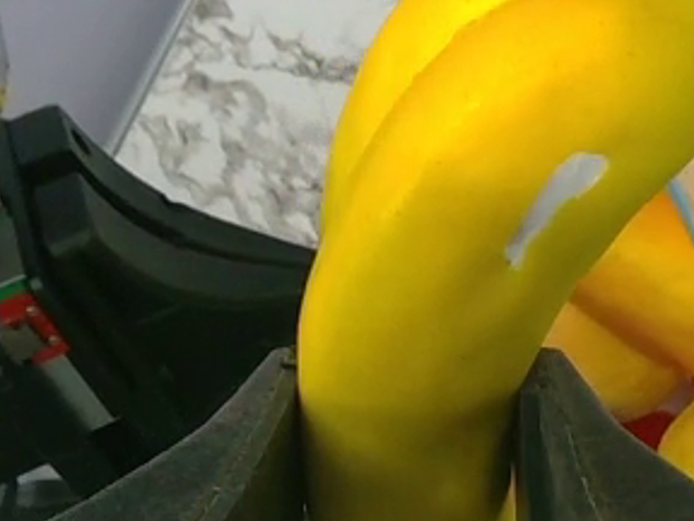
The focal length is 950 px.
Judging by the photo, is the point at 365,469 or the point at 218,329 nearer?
the point at 365,469

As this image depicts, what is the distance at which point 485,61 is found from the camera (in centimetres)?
10.7

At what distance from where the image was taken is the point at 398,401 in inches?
4.68

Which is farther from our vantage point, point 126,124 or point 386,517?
point 126,124

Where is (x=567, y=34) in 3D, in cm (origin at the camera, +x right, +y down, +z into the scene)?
(2.5, -2.5, 10.4)

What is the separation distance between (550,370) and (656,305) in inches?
7.21

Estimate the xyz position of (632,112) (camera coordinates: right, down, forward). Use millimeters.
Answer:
(32, -17, 104)

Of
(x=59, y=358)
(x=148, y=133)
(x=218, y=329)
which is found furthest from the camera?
(x=148, y=133)

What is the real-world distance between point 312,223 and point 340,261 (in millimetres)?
460

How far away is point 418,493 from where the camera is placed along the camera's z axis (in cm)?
12.6

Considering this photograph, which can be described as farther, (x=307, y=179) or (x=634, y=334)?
(x=307, y=179)

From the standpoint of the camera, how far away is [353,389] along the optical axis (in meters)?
0.120

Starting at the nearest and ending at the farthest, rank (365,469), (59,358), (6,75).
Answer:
(365,469) → (6,75) → (59,358)

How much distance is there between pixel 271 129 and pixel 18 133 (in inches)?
15.33

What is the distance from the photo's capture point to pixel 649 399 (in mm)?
340

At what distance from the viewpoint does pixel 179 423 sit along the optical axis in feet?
0.812

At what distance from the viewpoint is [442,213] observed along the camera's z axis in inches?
4.25

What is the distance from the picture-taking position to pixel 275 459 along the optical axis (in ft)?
0.350

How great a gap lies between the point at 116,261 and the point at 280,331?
0.185ft

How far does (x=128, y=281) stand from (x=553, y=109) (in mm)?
135

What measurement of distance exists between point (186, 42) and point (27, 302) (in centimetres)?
50.8

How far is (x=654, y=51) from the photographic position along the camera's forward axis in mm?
103

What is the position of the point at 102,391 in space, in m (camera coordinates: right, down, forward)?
(-0.054, 0.030, 0.222)
